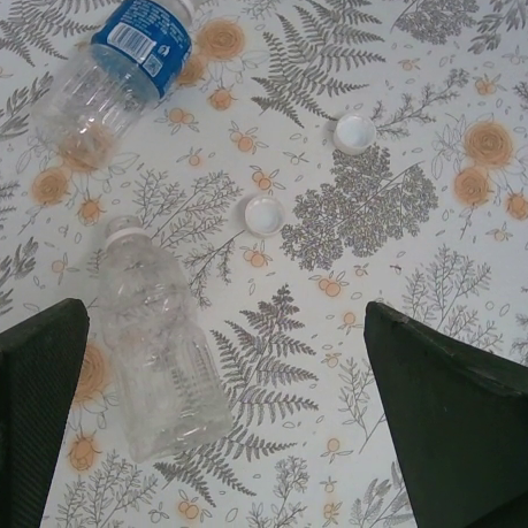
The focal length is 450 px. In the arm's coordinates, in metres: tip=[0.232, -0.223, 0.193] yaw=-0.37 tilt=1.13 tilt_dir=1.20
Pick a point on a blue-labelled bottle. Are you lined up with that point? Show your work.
Blue-labelled bottle: pixel (115, 79)
Spot straight below the gripper: (223, 344)
Error right in the picture ≈ -0.088 m
Error up in the picture ≈ 0.204 m
Picture right, in the arm's axes = (cos(yaw), sin(yaw)) = (cos(-0.37), sin(-0.37)) = (0.932, -0.362)
Picture up, in the arm's axes = (-sin(yaw), cos(yaw)) = (0.362, 0.932)
Move = error right × picture right + error up × picture up = -0.088 × (0.932, -0.362) + 0.204 × (0.362, 0.932) = (-0.008, 0.222) m
New position = tip + move = (0.232, -0.223) + (-0.008, 0.222) = (0.224, -0.001) m
Distance to move = √((-0.008)² + 0.222²) = 0.222 m
Lined up (within 0.02 m)? 0.222 ≥ 0.02, so no
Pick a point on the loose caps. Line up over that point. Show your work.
Loose caps: pixel (354, 134)
Spot straight below the gripper: (223, 344)
Error right in the picture ≈ 0.103 m
Error up in the picture ≈ 0.165 m
Picture right, in the arm's axes = (cos(yaw), sin(yaw)) = (cos(-0.37), sin(-0.37)) = (0.932, -0.362)
Picture up, in the arm's axes = (-sin(yaw), cos(yaw)) = (0.362, 0.932)
Move = error right × picture right + error up × picture up = 0.103 × (0.932, -0.362) + 0.165 × (0.362, 0.932) = (0.156, 0.116) m
New position = tip + move = (0.232, -0.223) + (0.156, 0.116) = (0.388, -0.107) m
Distance to move = √(0.156² + 0.116²) = 0.194 m
Lined up before moving (within 0.02 m)? 0.194 ≥ 0.02, so no
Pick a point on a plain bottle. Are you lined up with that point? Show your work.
Plain bottle: pixel (158, 356)
Spot straight below the gripper: (223, 344)
Error right in the picture ≈ -0.047 m
Error up in the picture ≈ -0.009 m
Picture right, in the arm's axes = (cos(yaw), sin(yaw)) = (cos(-0.37), sin(-0.37)) = (0.932, -0.362)
Picture up, in the arm's axes = (-sin(yaw), cos(yaw)) = (0.362, 0.932)
Move = error right × picture right + error up × picture up = -0.047 × (0.932, -0.362) + (-0.009) × (0.362, 0.932) = (-0.047, 0.009) m
New position = tip + move = (0.232, -0.223) + (-0.047, 0.009) = (0.185, -0.214) m
Distance to move = √((-0.047)² + 0.009²) = 0.048 m
Lined up (within 0.02 m)? 0.048 ≥ 0.02, so no
